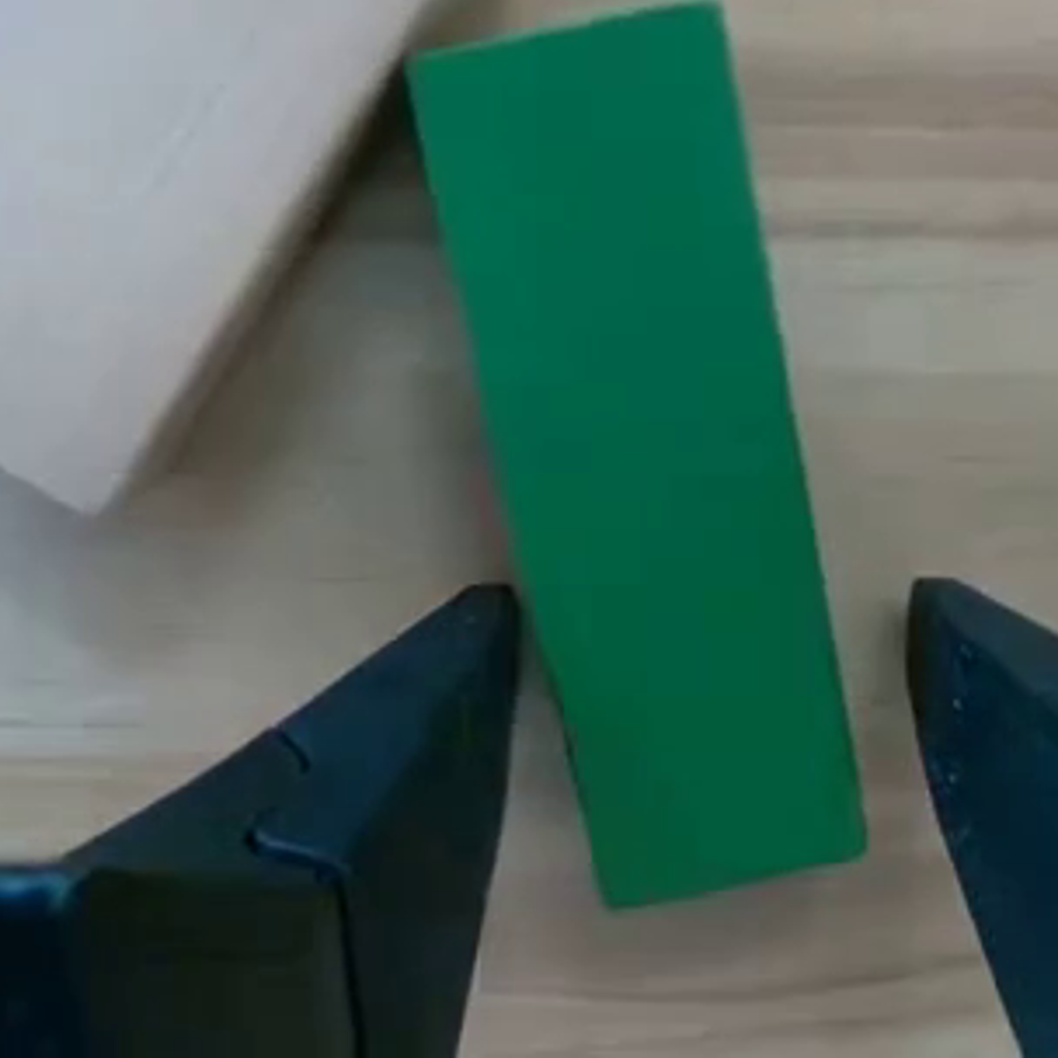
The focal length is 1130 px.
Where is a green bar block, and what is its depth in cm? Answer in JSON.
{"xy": [579, 116], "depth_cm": 8.8}
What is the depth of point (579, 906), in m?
0.120
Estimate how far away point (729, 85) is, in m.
0.088
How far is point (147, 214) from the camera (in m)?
0.086
